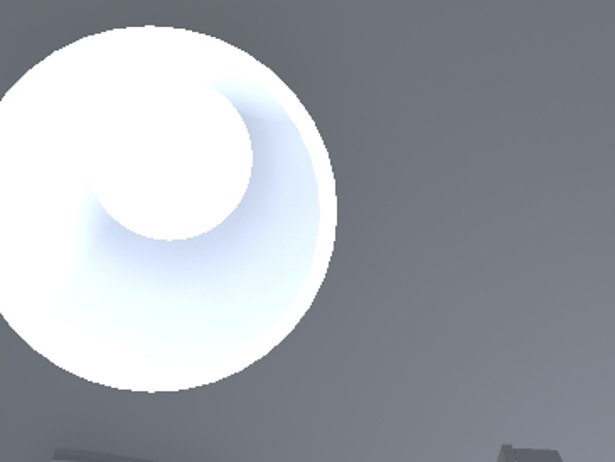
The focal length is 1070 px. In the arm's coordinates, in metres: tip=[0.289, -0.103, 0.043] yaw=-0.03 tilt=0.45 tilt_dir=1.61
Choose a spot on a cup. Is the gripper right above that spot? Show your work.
Cup: pixel (150, 208)
Spot straight below the gripper: (190, 244)
Offset right in the picture: about -0.010 m
Offset up in the picture: about 0.008 m
Picture right, in the arm's axes = (cos(yaw), sin(yaw)) = (cos(-0.03), sin(-0.03)) = (1.000, -0.030)
Picture up, in the arm's axes = (-sin(yaw), cos(yaw)) = (0.030, 1.000)
Move = offset right * picture right + offset up * picture up = -0.010 * (1.000, -0.030) + 0.008 * (0.030, 1.000) = (-0.010, 0.008) m
New position = tip + move = (0.289, -0.103) + (-0.010, 0.008) = (0.279, -0.095) m
Distance to move = sqrt((-0.010)^2 + 0.008^2) = 0.013 m
Lined up (within 0.02 m)? 0.013 < 0.02, so yes
